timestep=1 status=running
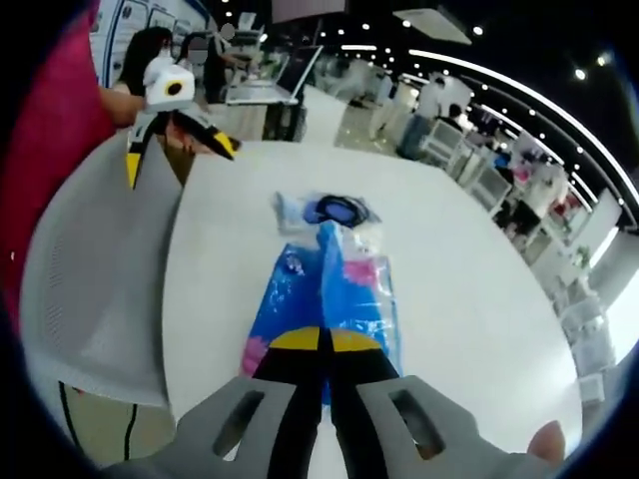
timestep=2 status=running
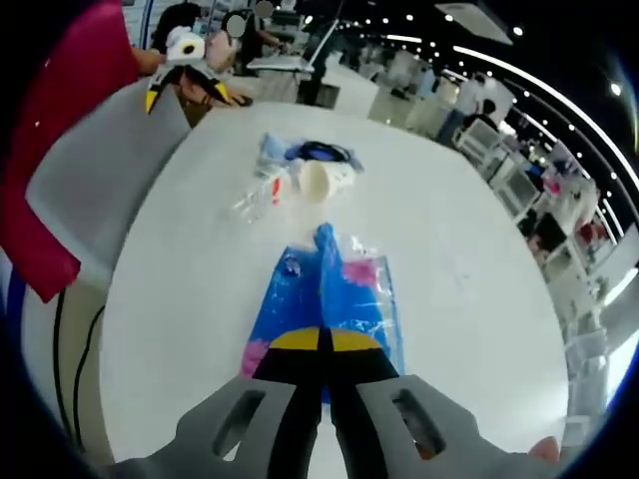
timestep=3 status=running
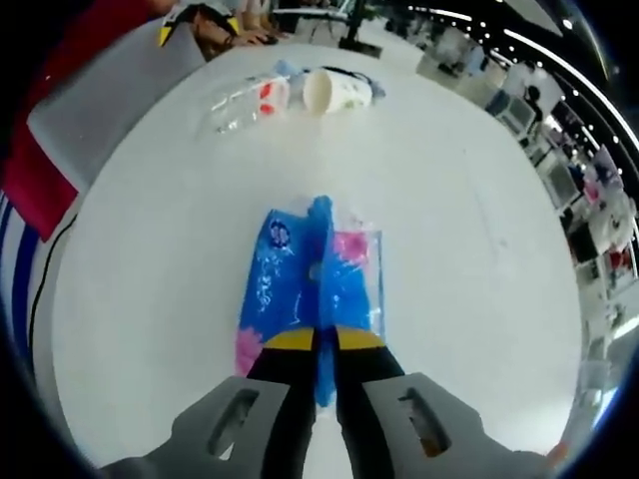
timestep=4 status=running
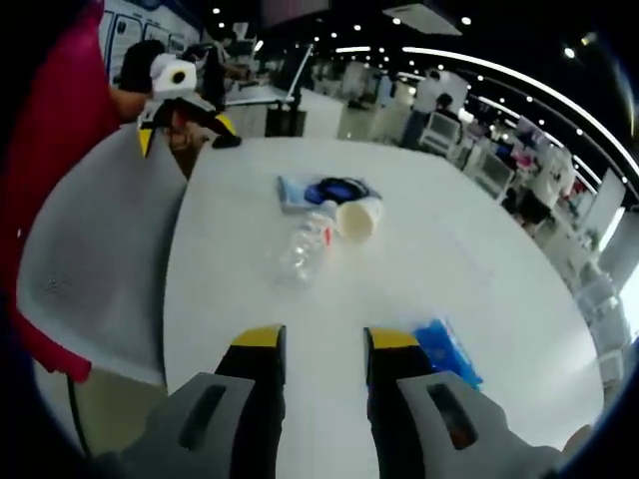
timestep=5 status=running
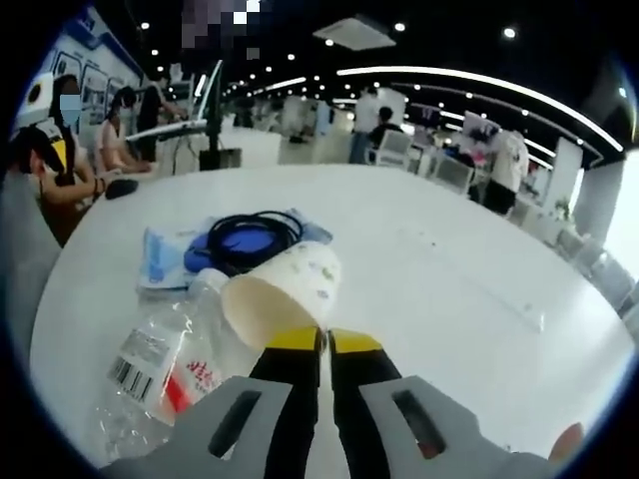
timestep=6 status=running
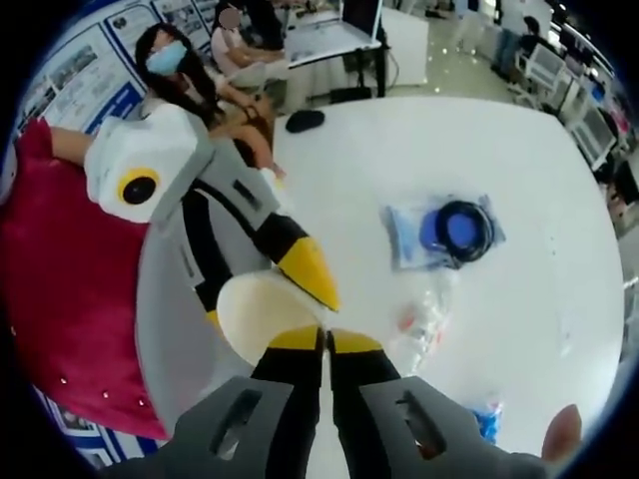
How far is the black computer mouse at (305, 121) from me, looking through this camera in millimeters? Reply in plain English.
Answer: It's about 462mm away.
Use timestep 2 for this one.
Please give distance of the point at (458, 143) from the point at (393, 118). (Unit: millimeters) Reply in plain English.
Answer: ~1789mm
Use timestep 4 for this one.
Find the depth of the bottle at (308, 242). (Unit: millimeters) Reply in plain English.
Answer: About 268mm from the camera.
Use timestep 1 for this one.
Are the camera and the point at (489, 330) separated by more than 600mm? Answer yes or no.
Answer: no
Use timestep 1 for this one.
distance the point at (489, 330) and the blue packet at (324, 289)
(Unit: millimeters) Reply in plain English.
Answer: Roughly 456mm.
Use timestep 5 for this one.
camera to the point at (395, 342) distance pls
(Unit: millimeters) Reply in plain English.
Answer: It's about 152mm away.
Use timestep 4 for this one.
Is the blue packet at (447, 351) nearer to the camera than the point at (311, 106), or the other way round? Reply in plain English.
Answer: Going with the blue packet at (447, 351).
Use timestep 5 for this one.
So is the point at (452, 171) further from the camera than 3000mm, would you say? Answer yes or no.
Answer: no
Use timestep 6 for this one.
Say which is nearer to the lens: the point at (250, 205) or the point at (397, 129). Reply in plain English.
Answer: The point at (250, 205) is closer to the camera.
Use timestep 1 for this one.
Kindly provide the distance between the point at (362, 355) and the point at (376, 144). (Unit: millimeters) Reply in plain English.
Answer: Roughly 4138mm in a straight line.
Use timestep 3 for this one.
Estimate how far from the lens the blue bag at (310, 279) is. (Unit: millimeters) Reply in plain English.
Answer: The camera is 148mm from the blue bag at (310, 279).
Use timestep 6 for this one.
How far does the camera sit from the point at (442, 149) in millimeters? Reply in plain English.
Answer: I'd say 387mm.
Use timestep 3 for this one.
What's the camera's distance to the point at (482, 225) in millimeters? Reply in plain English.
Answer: 238mm.
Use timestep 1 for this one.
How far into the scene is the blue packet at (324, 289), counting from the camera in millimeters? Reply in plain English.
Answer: 124mm.
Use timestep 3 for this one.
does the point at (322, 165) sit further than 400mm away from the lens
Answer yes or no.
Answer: no
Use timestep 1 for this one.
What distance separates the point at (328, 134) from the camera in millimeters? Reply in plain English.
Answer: That's 2059mm.
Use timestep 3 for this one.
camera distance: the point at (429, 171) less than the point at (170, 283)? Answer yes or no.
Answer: no
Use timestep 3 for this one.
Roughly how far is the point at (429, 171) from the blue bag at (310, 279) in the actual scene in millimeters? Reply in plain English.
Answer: Looks like 228mm.
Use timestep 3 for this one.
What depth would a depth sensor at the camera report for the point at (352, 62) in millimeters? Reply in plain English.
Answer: It's roughly 454mm from the lens.
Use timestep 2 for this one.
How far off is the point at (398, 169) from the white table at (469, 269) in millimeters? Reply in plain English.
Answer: ~321mm
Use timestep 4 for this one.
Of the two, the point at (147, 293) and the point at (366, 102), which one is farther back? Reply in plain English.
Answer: I think the point at (366, 102).
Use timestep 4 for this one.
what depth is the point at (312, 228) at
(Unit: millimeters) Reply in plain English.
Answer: 289mm from the camera.
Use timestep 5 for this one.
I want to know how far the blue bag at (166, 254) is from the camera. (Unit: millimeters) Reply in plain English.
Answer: It's about 181mm away.
